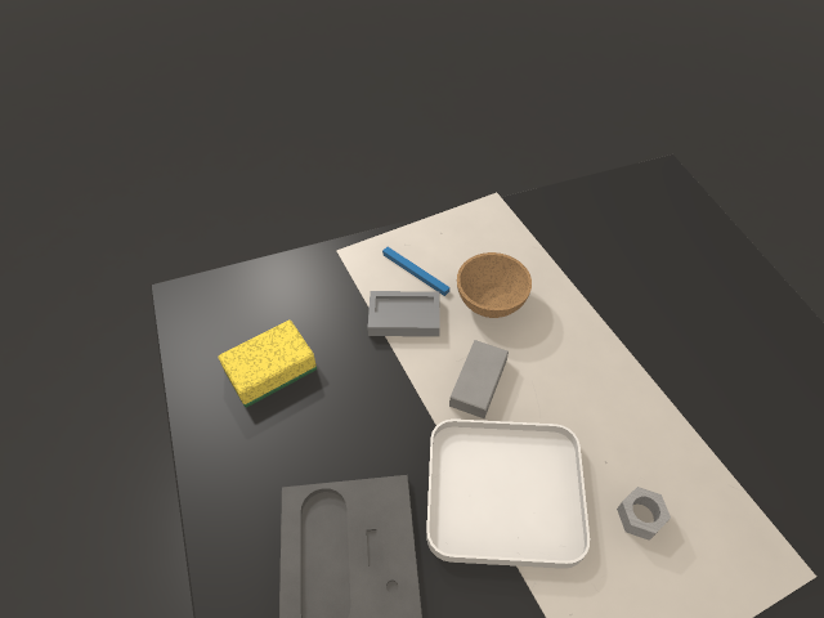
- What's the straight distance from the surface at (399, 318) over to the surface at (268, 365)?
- About 154mm
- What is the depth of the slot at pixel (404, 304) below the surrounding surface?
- About 6mm
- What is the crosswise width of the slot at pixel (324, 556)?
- About 43mm
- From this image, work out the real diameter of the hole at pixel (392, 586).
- About 11mm
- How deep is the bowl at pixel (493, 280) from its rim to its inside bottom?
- About 34mm
